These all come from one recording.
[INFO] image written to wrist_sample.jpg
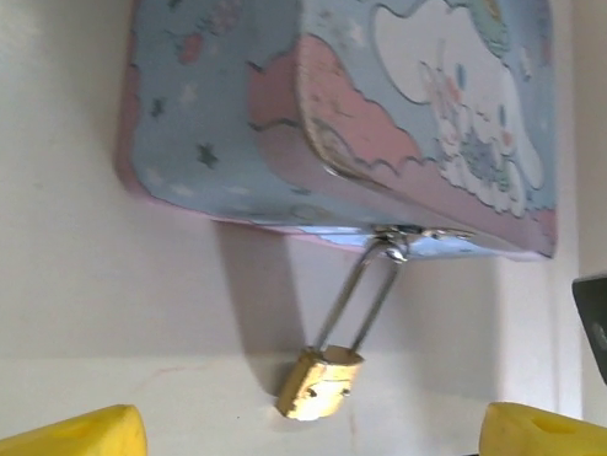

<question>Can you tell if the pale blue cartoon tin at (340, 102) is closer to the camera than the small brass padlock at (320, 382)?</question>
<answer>Yes</answer>
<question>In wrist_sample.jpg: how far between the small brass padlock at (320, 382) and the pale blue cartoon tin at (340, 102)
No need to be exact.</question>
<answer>11 cm</answer>
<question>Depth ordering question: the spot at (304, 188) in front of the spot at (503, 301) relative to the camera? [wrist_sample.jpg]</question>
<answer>Yes</answer>
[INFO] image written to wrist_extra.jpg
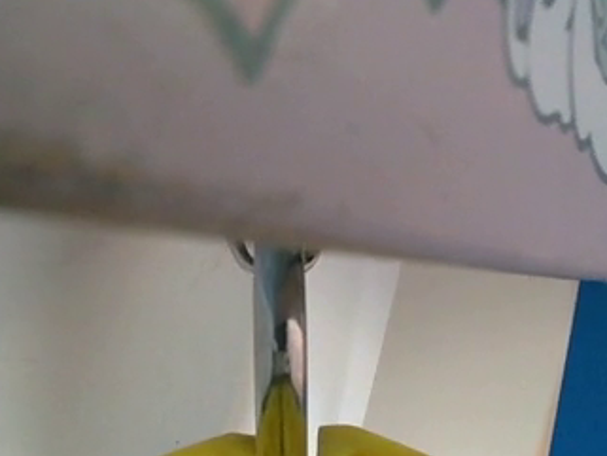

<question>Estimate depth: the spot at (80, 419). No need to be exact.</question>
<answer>17 cm</answer>
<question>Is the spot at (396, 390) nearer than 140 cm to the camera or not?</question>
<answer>Yes</answer>
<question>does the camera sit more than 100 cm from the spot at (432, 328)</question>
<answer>No</answer>
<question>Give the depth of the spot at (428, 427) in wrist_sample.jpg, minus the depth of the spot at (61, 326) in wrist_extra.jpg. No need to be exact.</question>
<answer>11 cm</answer>
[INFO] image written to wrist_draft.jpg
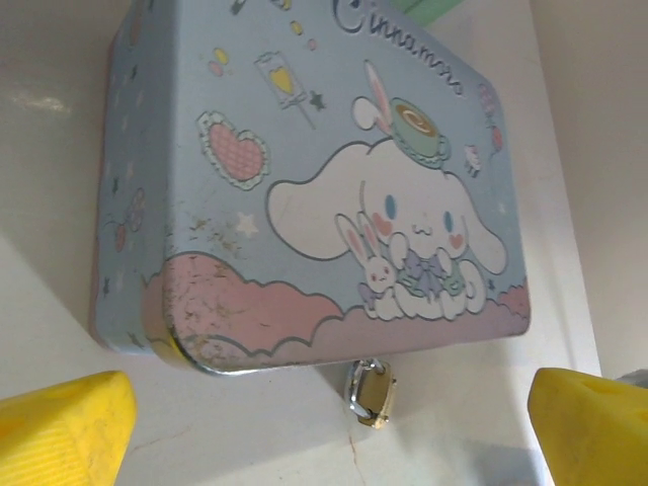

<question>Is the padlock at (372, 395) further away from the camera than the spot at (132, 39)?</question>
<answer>Yes</answer>
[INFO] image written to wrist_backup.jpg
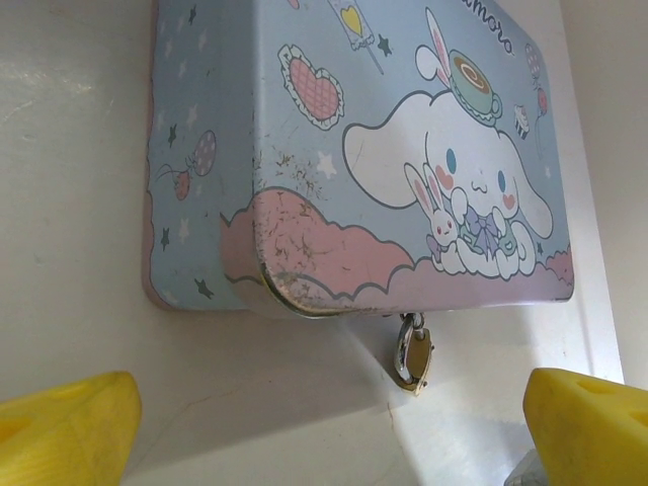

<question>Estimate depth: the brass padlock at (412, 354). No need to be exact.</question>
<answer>19 cm</answer>
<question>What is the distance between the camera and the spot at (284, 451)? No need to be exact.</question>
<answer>15 cm</answer>
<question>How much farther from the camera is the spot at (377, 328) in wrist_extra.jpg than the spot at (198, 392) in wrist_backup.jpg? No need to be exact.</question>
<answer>36 cm</answer>
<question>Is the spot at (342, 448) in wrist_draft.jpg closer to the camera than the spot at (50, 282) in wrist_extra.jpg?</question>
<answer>No</answer>
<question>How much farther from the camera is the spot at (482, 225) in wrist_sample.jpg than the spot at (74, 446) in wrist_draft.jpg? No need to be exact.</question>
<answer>8 cm</answer>
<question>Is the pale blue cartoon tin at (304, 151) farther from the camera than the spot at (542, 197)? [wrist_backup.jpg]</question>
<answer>No</answer>
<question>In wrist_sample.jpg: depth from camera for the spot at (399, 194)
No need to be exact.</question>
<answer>12 cm</answer>
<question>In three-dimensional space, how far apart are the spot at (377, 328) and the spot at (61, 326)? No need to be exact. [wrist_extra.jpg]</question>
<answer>36 cm</answer>
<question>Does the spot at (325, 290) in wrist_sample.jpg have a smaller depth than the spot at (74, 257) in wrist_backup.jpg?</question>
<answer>No</answer>
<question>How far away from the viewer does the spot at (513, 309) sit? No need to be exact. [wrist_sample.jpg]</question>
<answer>38 cm</answer>
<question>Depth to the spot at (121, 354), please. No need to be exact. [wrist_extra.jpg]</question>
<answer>18 cm</answer>
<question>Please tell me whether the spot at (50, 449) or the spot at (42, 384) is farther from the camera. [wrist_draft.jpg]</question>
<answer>The spot at (42, 384)</answer>
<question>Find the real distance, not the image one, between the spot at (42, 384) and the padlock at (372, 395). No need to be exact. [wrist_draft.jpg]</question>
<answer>13 cm</answer>
